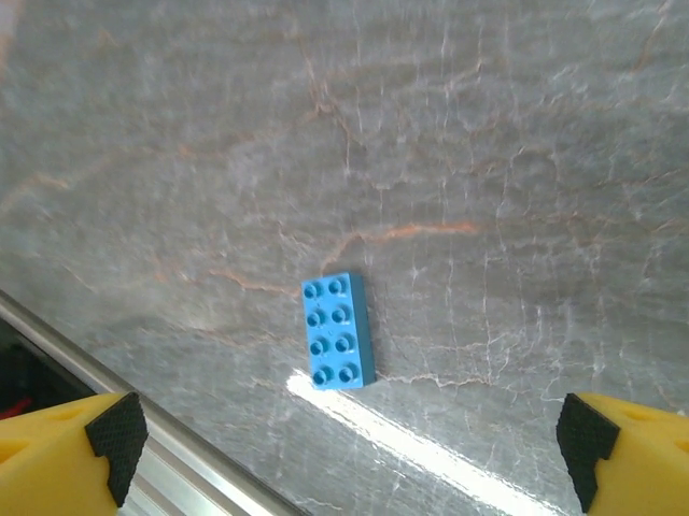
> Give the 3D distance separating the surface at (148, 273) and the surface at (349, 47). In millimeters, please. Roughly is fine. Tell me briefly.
Somewhere around 229 millimeters.
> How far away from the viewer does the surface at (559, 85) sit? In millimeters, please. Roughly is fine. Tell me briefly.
222 millimeters or so.
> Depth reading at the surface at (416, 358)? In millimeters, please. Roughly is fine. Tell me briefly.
235 millimeters or so.
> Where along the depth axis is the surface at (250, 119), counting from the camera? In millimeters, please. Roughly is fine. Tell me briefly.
It's about 310 millimeters away.
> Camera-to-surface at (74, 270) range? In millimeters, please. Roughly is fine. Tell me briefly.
The depth is 375 millimeters.
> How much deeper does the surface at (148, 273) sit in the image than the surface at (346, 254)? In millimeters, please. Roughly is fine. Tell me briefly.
About 72 millimeters.
